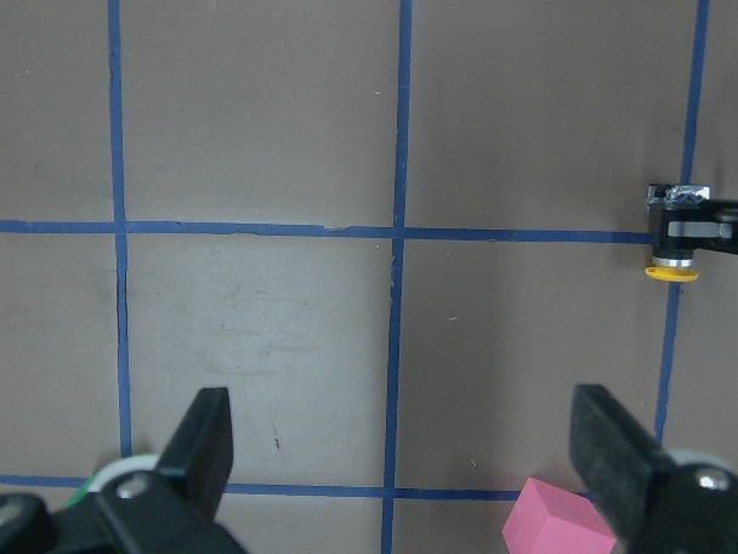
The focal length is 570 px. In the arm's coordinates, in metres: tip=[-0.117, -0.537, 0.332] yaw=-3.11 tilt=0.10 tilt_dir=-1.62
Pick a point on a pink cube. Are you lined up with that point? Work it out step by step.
Pink cube: at (552, 520)
Going straight down, the gripper lands at: (379, 263)
Gap right in the picture ~ 0.134 m
Gap up in the picture ~ -0.199 m
Picture right, in the arm's axes = (cos(yaw), sin(yaw)) = (cos(-3.11), sin(-3.11)) = (-1.000, -0.032)
Picture up, in the arm's axes = (-sin(yaw), cos(yaw)) = (0.032, -1.000)
Move = gap right * picture right + gap up * picture up = 0.134 * (-1.000, -0.032) + (-0.199) * (0.032, -1.000) = (-0.140, 0.195) m
Target = tip + move = (-0.117, -0.537) + (-0.140, 0.195) = (-0.257, -0.342) m
Length of the move = sqrt((-0.140)**2 + 0.195**2) = 0.240 m
Lined up (within 0.02 m)? 0.240 >= 0.02, so no
